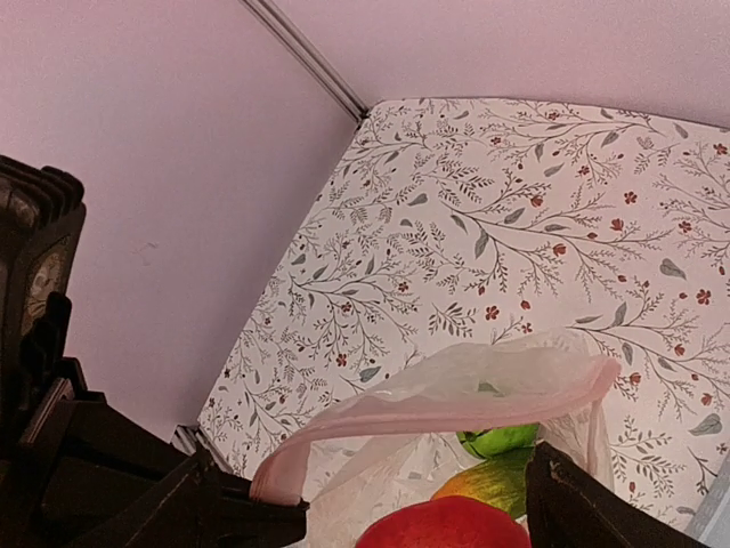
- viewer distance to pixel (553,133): 46.3 centimetres.
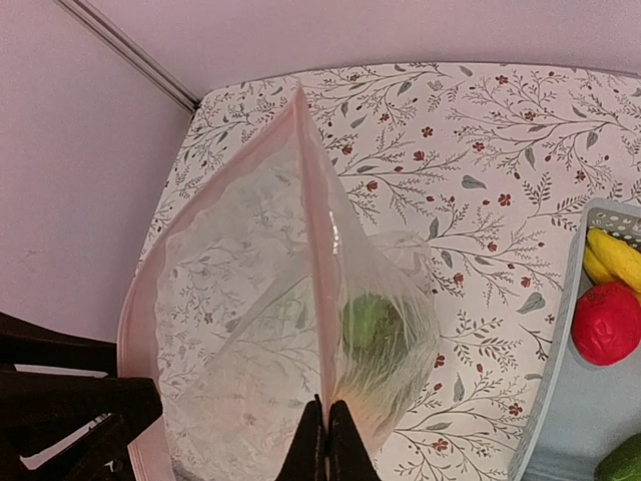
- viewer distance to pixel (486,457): 28.0 centimetres.
